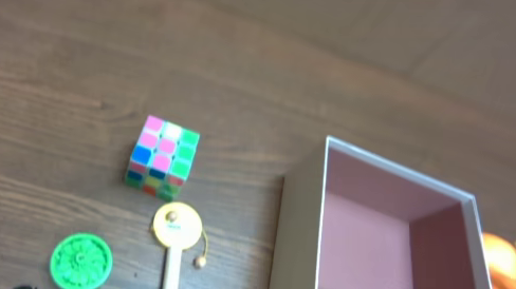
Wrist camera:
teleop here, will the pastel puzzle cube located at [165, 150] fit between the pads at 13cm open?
yep

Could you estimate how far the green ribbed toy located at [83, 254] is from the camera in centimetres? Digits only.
29.9

